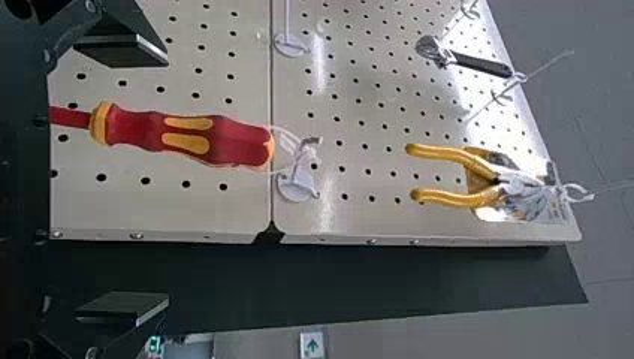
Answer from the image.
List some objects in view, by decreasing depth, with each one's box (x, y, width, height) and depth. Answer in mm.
1. metal pegboard: [272, 0, 308, 245]; 377 mm
2. black handled wrench: [416, 36, 98, 43]; 372 mm
3. white adhesive hook: [274, 0, 36, 58]; 355 mm
4. metal pegboard: [49, 0, 222, 242]; 323 mm
5. yellow handled pliers: [405, 144, 138, 64]; 301 mm

